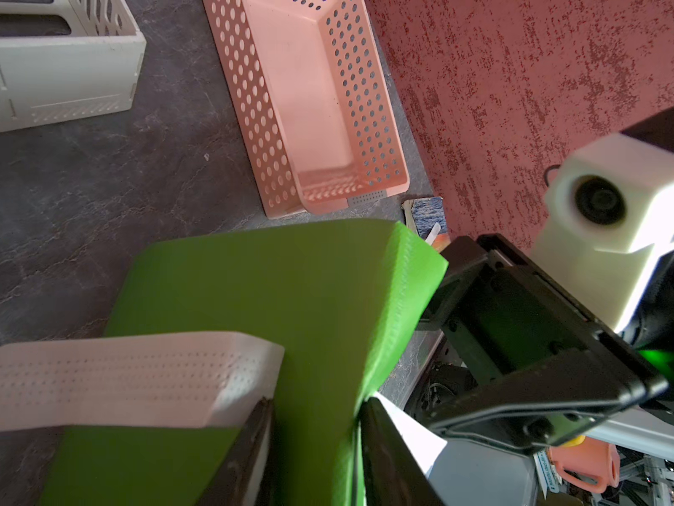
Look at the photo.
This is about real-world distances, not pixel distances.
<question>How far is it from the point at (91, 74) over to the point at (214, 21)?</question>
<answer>Roughly 17.8cm.</answer>
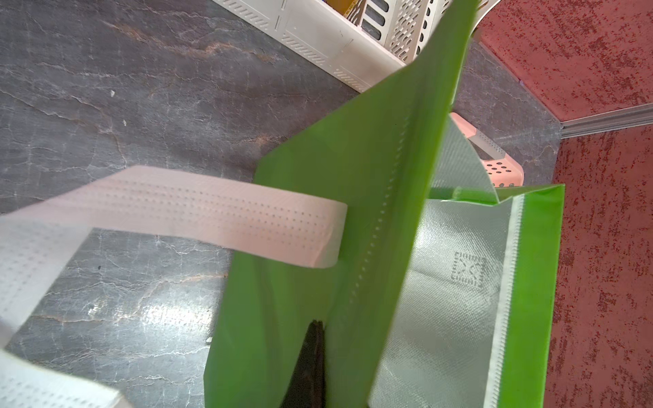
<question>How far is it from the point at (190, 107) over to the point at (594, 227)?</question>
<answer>Roughly 88.4cm.</answer>
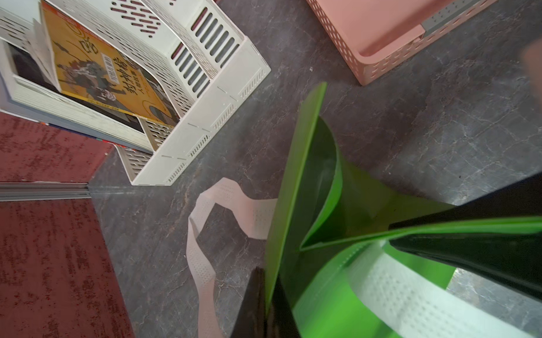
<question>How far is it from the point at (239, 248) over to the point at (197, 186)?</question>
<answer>Roughly 15.1cm.</answer>
